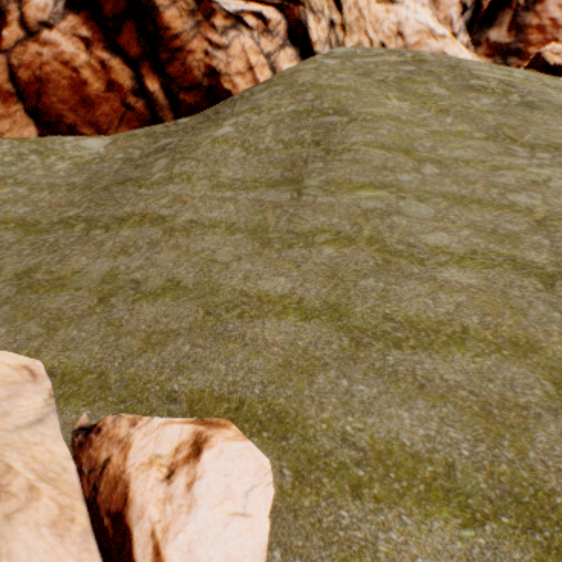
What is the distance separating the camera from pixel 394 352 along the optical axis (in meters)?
8.75

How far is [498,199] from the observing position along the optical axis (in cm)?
1427

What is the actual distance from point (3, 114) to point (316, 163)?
17.1 meters

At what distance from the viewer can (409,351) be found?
8.77 m

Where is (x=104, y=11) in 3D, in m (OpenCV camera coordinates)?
(-8.91, -13.60, 23.42)

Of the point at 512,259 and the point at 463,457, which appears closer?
the point at 463,457

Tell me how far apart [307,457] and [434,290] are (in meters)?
4.94

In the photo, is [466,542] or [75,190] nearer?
[466,542]

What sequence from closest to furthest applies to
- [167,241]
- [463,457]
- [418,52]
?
1. [463,457]
2. [167,241]
3. [418,52]

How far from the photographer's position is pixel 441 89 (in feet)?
78.4

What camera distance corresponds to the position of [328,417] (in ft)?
24.7

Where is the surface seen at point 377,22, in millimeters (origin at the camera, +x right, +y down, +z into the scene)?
(6473, -18047, 35210)

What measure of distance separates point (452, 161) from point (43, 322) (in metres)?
13.3

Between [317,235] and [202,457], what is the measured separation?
7.37 meters

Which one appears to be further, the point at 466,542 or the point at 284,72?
the point at 284,72

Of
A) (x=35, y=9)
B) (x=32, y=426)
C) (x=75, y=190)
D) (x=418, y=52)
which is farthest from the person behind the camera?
(x=418, y=52)

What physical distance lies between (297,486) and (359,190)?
9973mm

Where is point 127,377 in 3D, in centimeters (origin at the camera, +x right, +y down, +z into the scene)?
(-287, 180, 882)

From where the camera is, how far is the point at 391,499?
6.40 metres

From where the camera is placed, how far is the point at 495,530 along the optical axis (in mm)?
6151

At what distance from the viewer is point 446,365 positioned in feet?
27.8

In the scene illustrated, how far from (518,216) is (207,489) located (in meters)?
10.7

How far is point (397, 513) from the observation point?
625cm
